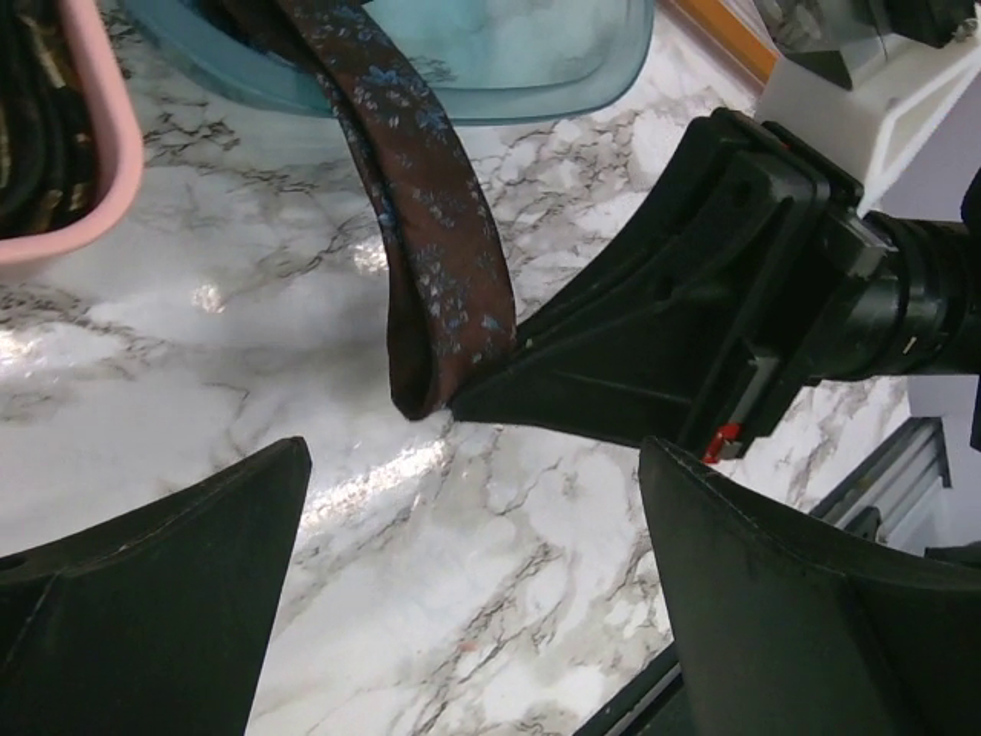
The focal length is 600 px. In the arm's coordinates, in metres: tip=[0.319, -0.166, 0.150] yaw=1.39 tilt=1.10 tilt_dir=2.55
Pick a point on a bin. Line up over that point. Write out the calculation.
Bin: at (521, 62)
Spot straight below the gripper: (288, 441)
Error right in the image: about 0.125 m
Error up in the image: about 0.213 m
Image right, in the arm's axes = (cos(yaw), sin(yaw)) = (cos(1.39), sin(1.39)) = (0.180, 0.984)
Image up, in the arm's axes = (-sin(yaw), cos(yaw)) = (-0.984, 0.180)
Move = error right * image right + error up * image up = 0.125 * (0.180, 0.984) + 0.213 * (-0.984, 0.180) = (-0.187, 0.161) m
Goal = tip + move = (0.319, -0.166) + (-0.187, 0.161) = (0.132, -0.005) m
Distance to move = sqrt((-0.187)^2 + 0.161^2) = 0.247 m
Lined up before moving (within 0.02 m)? 0.247 >= 0.02, so no
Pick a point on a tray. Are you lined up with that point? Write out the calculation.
Tray: at (115, 169)
Spot straight below the gripper: (288, 441)
Error right in the image: about -0.074 m
Error up in the image: about 0.071 m
Image right, in the arm's axes = (cos(yaw), sin(yaw)) = (cos(1.39), sin(1.39)) = (0.180, 0.984)
Image up, in the arm's axes = (-sin(yaw), cos(yaw)) = (-0.984, 0.180)
Move = error right * image right + error up * image up = -0.074 * (0.180, 0.984) + 0.071 * (-0.984, 0.180) = (-0.083, -0.060) m
Goal = tip + move = (0.319, -0.166) + (-0.083, -0.060) = (0.236, -0.226) m
Distance to move = sqrt((-0.083)^2 + (-0.060)^2) = 0.102 m
Lined up (within 0.02 m)? 0.102 >= 0.02, so no
